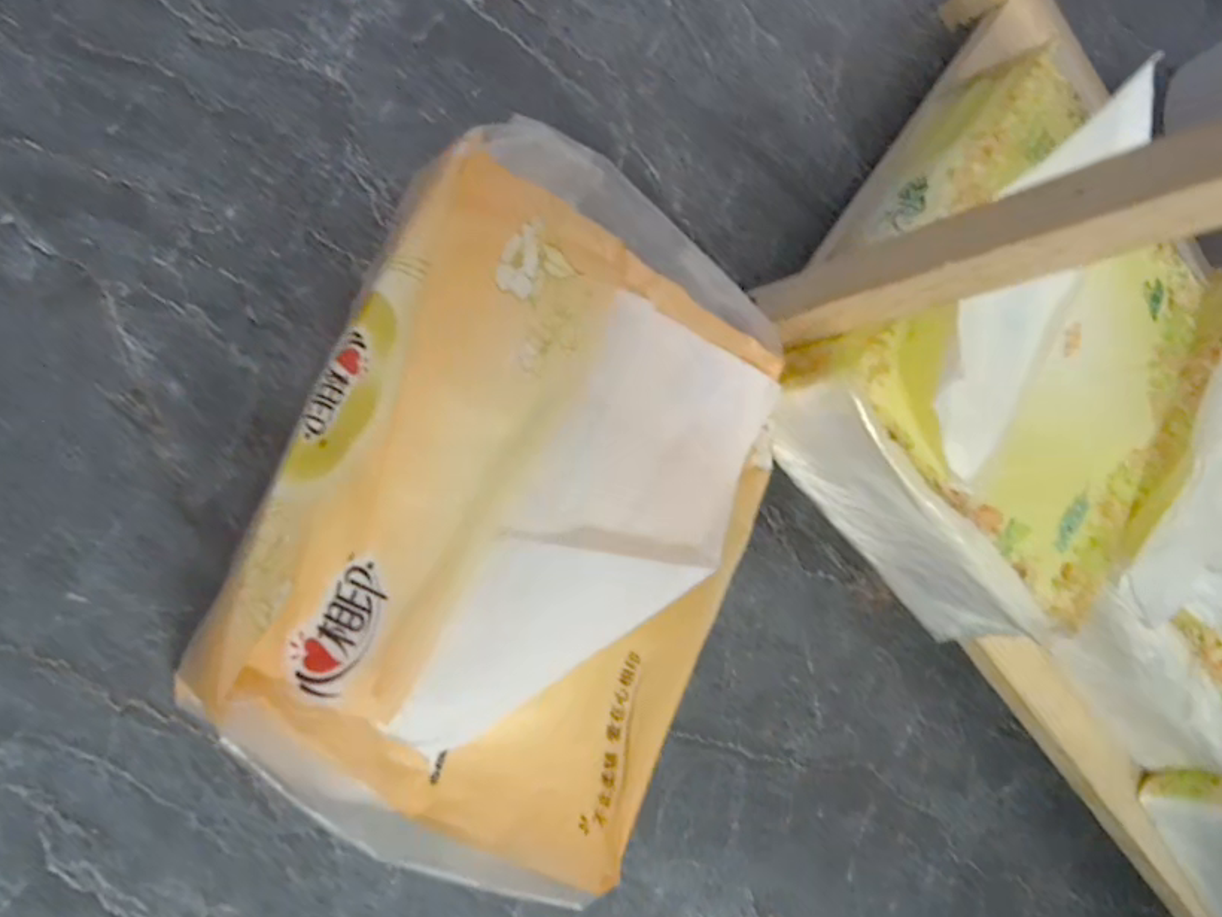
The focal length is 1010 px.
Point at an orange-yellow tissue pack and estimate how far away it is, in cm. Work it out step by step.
Location: (453, 634)
Edges: (363, 847), (659, 212)
Apparent size = √((659 − 363)² + (847 − 212)²) = 701 px
Physical size ≈ 14.7 cm
Distance from the camera = focal length × physical size / apparent size = 1010 × 14.7 / 701 = 21.2 cm
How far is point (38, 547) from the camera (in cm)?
20.2
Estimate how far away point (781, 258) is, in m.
0.304
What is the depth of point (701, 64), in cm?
29.5
